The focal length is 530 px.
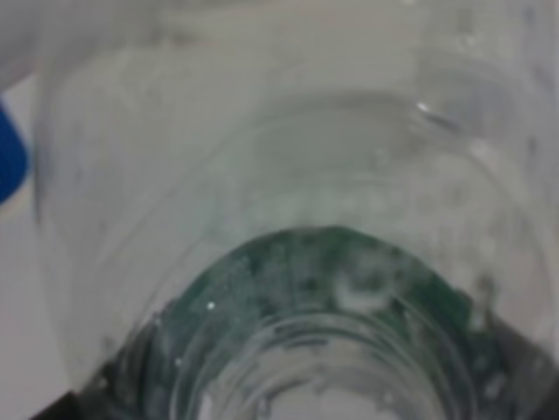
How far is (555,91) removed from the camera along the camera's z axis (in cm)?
30.1

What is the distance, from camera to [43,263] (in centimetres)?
24.4

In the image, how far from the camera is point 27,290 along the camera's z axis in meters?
0.233
